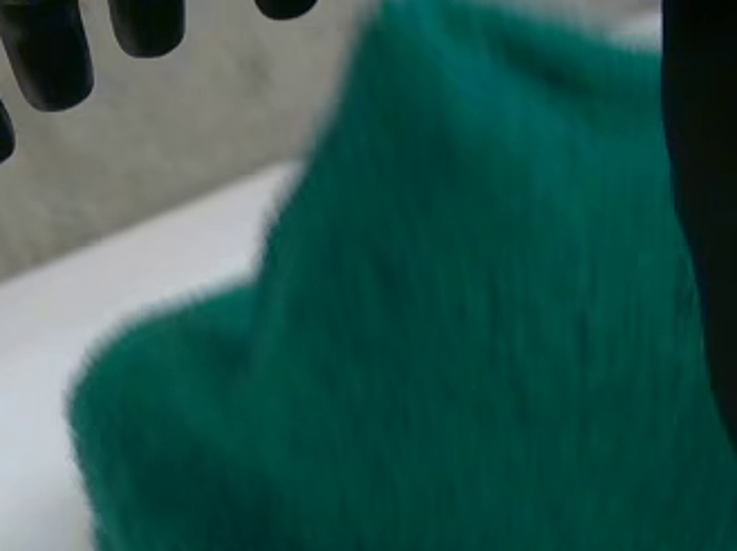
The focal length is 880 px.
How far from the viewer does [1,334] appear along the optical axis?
0.484 m

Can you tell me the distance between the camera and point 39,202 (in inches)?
23.23

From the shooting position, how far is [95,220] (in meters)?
0.614

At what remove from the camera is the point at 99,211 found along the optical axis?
2.019 ft

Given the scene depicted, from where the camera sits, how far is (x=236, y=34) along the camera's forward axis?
25.96 inches

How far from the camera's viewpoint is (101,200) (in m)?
0.615

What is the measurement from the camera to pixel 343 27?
71.5 cm

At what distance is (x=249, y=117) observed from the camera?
67.4 centimetres

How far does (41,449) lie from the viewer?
0.344m
